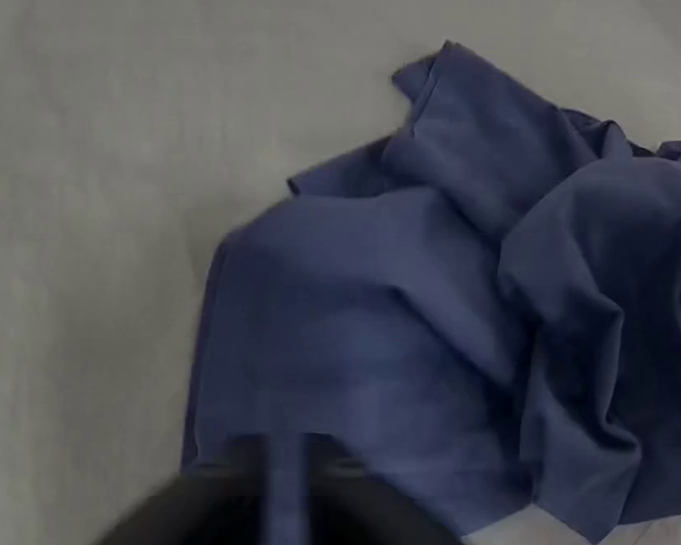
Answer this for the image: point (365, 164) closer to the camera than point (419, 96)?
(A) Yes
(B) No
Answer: A
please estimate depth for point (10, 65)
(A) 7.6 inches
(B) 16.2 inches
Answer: A
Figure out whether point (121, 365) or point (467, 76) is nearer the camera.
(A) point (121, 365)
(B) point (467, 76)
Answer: A
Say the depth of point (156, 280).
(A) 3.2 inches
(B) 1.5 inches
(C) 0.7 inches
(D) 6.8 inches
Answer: D
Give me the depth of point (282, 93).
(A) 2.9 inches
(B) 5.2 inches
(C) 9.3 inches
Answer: C
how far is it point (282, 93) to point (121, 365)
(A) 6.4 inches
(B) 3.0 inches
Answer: A
